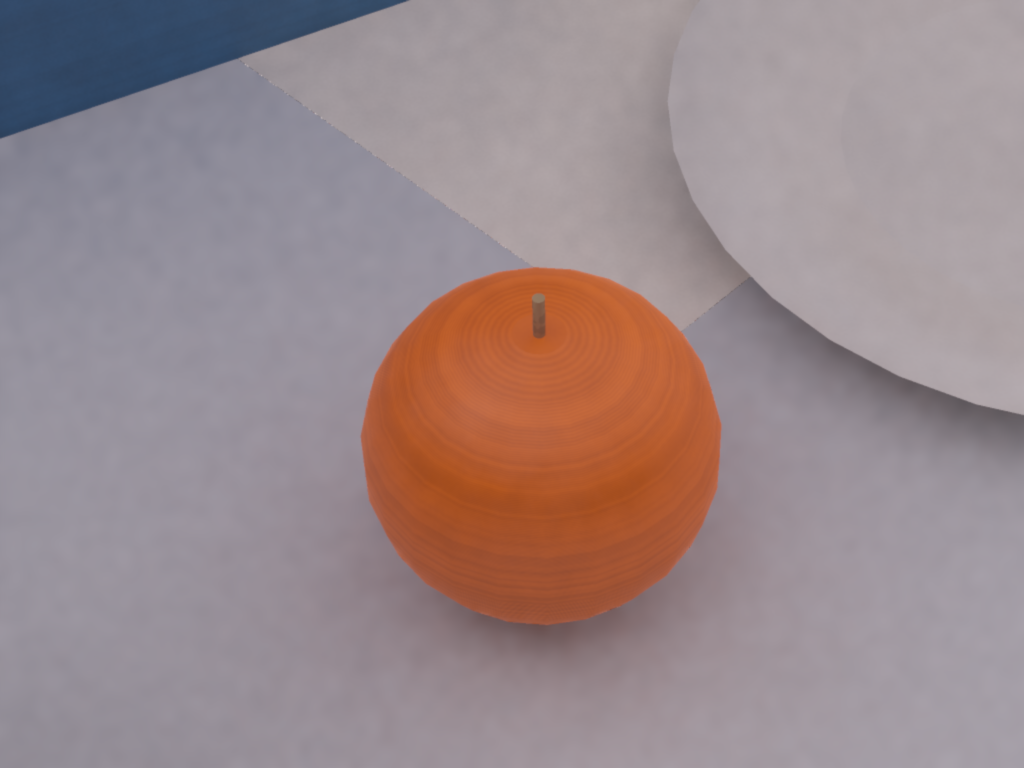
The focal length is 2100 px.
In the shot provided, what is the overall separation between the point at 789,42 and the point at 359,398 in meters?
0.156

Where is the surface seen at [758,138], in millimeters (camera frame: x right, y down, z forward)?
(62, -62, 527)

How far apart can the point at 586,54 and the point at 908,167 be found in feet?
0.310

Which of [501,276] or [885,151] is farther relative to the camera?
[885,151]

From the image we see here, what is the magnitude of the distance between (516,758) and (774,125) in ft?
0.617

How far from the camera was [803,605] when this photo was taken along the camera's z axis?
1.473 ft

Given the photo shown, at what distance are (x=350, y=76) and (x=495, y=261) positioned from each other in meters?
0.080

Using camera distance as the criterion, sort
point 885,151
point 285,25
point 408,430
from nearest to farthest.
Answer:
1. point 408,430
2. point 885,151
3. point 285,25

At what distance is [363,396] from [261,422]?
0.024 m

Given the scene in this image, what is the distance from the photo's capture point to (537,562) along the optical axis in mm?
406

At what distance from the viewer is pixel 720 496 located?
18.44 inches

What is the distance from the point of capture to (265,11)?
0.562m

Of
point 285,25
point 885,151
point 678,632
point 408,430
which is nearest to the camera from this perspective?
point 408,430

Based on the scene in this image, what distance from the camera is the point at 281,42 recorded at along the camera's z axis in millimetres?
572

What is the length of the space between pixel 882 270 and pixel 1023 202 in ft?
0.156

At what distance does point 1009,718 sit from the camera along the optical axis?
16.91 inches

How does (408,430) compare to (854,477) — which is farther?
(854,477)

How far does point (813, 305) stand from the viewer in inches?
19.04

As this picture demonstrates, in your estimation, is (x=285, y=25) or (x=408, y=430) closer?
(x=408, y=430)

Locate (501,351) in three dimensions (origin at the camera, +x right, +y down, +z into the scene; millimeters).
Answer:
(-2, -6, 407)

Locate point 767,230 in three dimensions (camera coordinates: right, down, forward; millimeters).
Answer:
(61, -37, 502)

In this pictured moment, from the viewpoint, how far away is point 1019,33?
0.562 m

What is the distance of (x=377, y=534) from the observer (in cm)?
46.4
